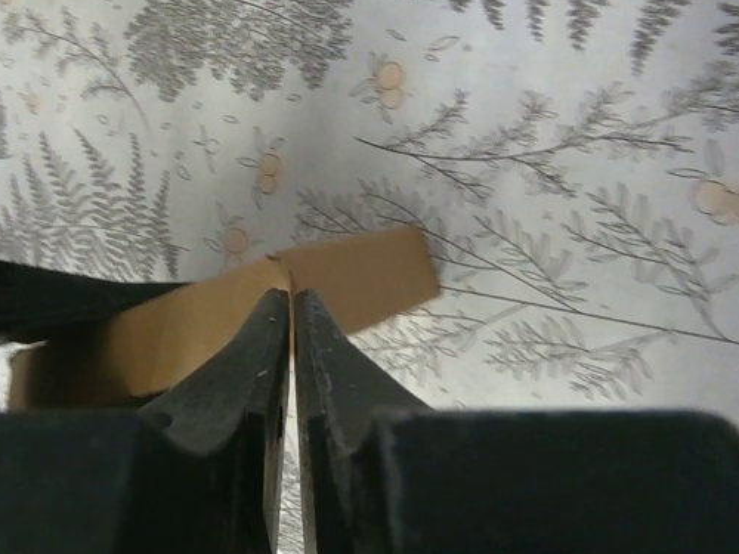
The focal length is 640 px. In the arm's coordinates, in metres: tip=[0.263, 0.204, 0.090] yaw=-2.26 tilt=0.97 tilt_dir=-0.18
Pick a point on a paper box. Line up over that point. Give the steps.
Paper box: pixel (111, 365)
Going straight down, the gripper lands at: (382, 278)
Error right in the image ≈ -0.068 m
Error up in the image ≈ -0.026 m
Image right, in the arm's axes = (cos(yaw), sin(yaw)) = (cos(-2.26), sin(-2.26)) = (-0.636, -0.772)
Image up, in the arm's axes = (-sin(yaw), cos(yaw)) = (0.772, -0.636)
Move = error right × image right + error up × image up = -0.068 × (-0.636, -0.772) + (-0.026) × (0.772, -0.636) = (0.023, 0.069) m
Target = tip + move = (0.263, 0.204) + (0.023, 0.069) = (0.286, 0.273) m
Distance to move = √(0.023² + 0.069²) = 0.073 m
Lined up before moving (within 0.02 m)? 0.073 ≥ 0.02, so no
